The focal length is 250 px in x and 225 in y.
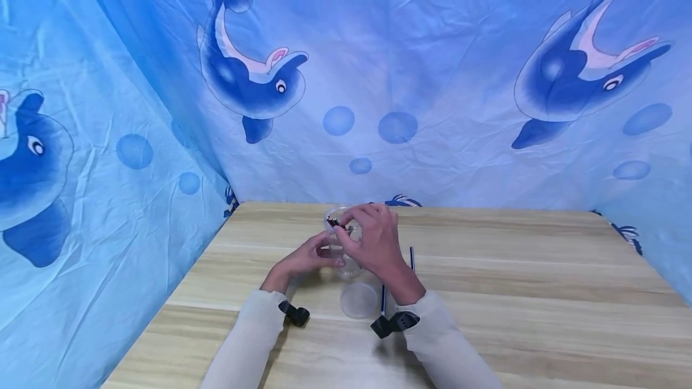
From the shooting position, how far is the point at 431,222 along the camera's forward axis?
0.66m

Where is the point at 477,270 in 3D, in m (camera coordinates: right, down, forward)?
(0.266, 0.180, 0.530)

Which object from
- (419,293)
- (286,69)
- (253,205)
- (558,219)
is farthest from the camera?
(253,205)

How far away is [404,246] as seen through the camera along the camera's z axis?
1.942 ft

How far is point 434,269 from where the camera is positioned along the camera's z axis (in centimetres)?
54.0

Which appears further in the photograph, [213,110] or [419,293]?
[213,110]

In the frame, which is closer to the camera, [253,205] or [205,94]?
[205,94]

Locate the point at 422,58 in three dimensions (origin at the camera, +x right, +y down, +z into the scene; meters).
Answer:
(0.126, -0.267, 0.446)

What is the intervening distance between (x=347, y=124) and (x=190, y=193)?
42.1 centimetres

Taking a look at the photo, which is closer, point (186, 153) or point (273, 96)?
point (273, 96)

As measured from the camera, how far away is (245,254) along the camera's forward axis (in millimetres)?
620

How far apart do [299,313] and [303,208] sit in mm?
345

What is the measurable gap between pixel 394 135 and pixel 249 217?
47.8 centimetres

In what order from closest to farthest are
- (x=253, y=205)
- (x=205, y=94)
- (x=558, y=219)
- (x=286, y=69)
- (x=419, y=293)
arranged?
(x=419, y=293) → (x=286, y=69) → (x=205, y=94) → (x=558, y=219) → (x=253, y=205)

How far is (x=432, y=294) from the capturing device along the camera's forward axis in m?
0.36

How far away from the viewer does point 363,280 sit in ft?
1.77

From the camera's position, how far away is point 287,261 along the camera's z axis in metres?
0.47

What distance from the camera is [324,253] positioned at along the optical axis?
558 millimetres

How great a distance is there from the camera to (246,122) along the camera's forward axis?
59.5 cm

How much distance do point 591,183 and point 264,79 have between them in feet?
2.56

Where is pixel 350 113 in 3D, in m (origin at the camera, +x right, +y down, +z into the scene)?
(-0.003, -0.199, 0.559)

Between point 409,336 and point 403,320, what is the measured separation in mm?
23

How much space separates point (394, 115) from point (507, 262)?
1.417 ft
